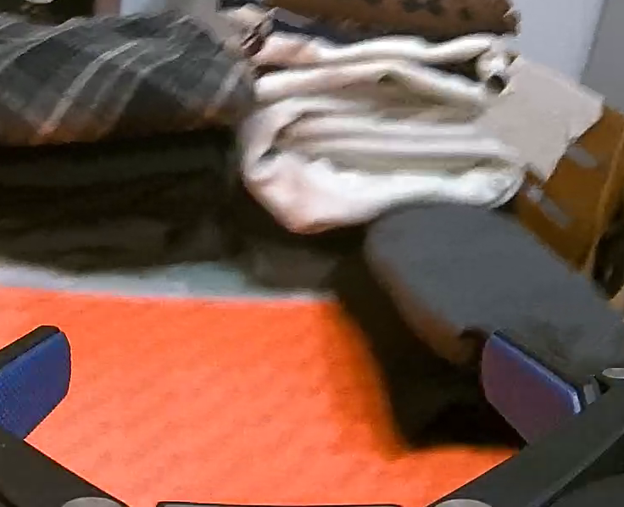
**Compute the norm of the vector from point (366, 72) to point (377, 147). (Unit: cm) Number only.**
6.4

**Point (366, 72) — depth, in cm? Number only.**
50.7

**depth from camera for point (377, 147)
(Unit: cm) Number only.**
53.0

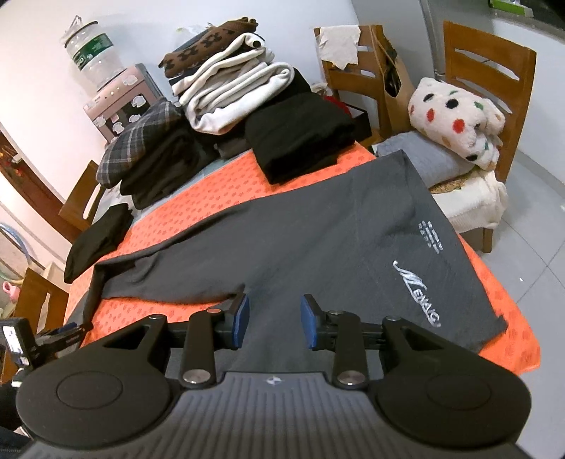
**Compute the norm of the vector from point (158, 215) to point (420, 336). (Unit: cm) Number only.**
59.3

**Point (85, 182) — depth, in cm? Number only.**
91.1

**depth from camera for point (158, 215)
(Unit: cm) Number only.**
56.3

